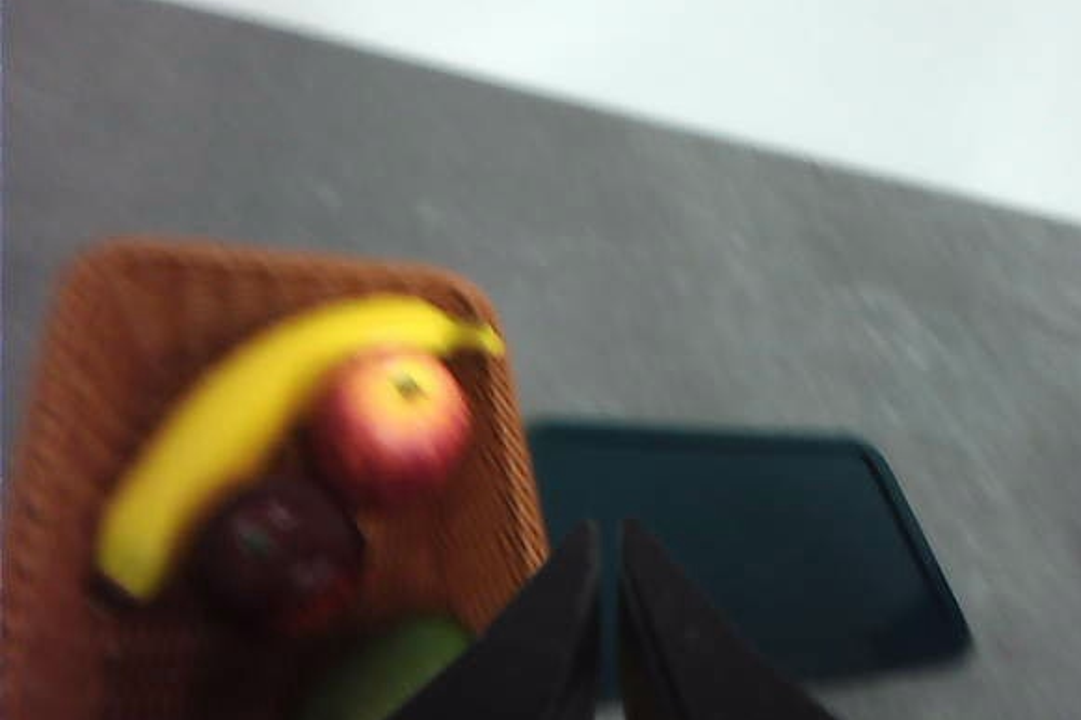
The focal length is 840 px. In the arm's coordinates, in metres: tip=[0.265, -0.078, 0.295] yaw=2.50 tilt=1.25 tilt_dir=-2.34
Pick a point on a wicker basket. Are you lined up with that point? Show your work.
Wicker basket: at (151, 694)
Going straight down, the gripper lands: below the image
Offset right in the image ~ -0.088 m
Offset up in the image ~ 0.081 m
Image right, in the arm's axes = (cos(yaw), sin(yaw)) = (cos(2.50), sin(2.50)) = (-0.801, 0.598)
Image up, in the arm's axes = (-sin(yaw), cos(yaw)) = (-0.598, -0.801)
Move = offset right * image right + offset up * image up = -0.088 * (-0.801, 0.598) + 0.081 * (-0.598, -0.801) = (0.022, -0.118) m
New position = tip + move = (0.265, -0.078) + (0.022, -0.118) = (0.287, -0.196) m
Length of the move = sqrt(0.022**2 + (-0.118)**2) = 0.120 m
Lined up (within 0.02 m)? 0.120 >= 0.02, so no
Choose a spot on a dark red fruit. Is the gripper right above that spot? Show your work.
Dark red fruit: at (280, 555)
Going straight down, the gripper lands: below the image
Offset right in the image ~ -0.057 m
Offset up in the image ~ 0.113 m
Image right, in the arm's axes = (cos(yaw), sin(yaw)) = (cos(2.50), sin(2.50)) = (-0.801, 0.598)
Image up, in the arm's axes = (-sin(yaw), cos(yaw)) = (-0.598, -0.801)
Move = offset right * image right + offset up * image up = -0.057 * (-0.801, 0.598) + 0.113 * (-0.598, -0.801) = (-0.022, -0.125) m
New position = tip + move = (0.265, -0.078) + (-0.022, -0.125) = (0.243, -0.203) m
Length of the move = sqrt((-0.022)**2 + (-0.125)**2) = 0.127 m
Lined up (within 0.02 m)? 0.127 >= 0.02, so no
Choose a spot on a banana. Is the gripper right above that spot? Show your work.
Banana: at (220, 432)
Going straight down, the gripper lands: below the image
Offset right in the image ~ -0.096 m
Offset up in the image ~ 0.169 m
Image right, in the arm's axes = (cos(yaw), sin(yaw)) = (cos(2.50), sin(2.50)) = (-0.801, 0.598)
Image up, in the arm's axes = (-sin(yaw), cos(yaw)) = (-0.598, -0.801)
Move = offset right * image right + offset up * image up = -0.096 * (-0.801, 0.598) + 0.169 * (-0.598, -0.801) = (-0.024, -0.193) m
New position = tip + move = (0.265, -0.078) + (-0.024, -0.193) = (0.241, -0.271) m
Length of the move = sqrt((-0.024)**2 + (-0.193)**2) = 0.194 m
Lined up (within 0.02 m)? 0.194 >= 0.02, so no
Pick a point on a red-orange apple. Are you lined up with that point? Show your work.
Red-orange apple: at (391, 419)
Going straight down, the gripper lands: below the image
Offset right in the image ~ -0.032 m
Offset up in the image ~ 0.181 m
Image right, in the arm's axes = (cos(yaw), sin(yaw)) = (cos(2.50), sin(2.50)) = (-0.801, 0.598)
Image up, in the arm's axes = (-sin(yaw), cos(yaw)) = (-0.598, -0.801)
Move = offset right * image right + offset up * image up = -0.032 * (-0.801, 0.598) + 0.181 * (-0.598, -0.801) = (-0.083, -0.164) m
New position = tip + move = (0.265, -0.078) + (-0.083, -0.164) = (0.182, -0.242) m
Length of the move = sqrt((-0.083)**2 + (-0.164)**2) = 0.184 m
Lined up (within 0.02 m)? 0.184 >= 0.02, so no
